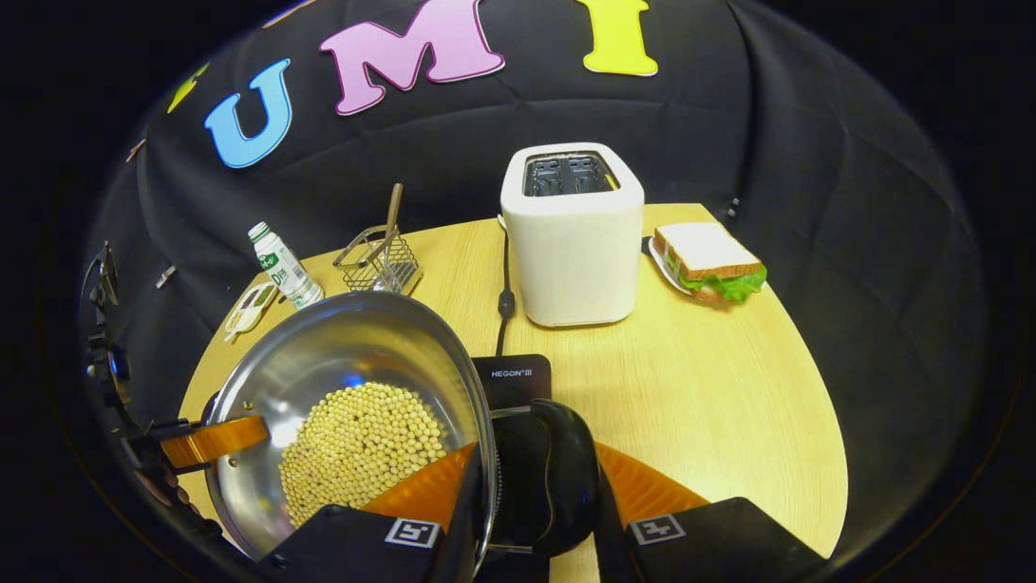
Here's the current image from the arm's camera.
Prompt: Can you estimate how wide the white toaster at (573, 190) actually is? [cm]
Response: around 11.6cm

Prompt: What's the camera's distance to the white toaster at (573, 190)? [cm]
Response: around 24.9cm

